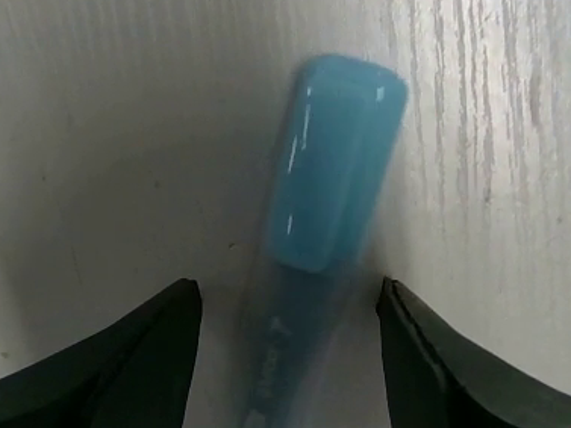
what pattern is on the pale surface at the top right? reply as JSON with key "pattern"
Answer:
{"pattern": "wood grain streaks"}
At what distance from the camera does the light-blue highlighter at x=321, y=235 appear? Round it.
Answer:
14 cm.
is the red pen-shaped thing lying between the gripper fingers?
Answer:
it's blue, not red, and mostly beyond the fingertips
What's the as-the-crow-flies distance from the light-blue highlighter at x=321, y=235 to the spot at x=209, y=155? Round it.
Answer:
3 cm.
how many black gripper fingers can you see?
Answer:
two
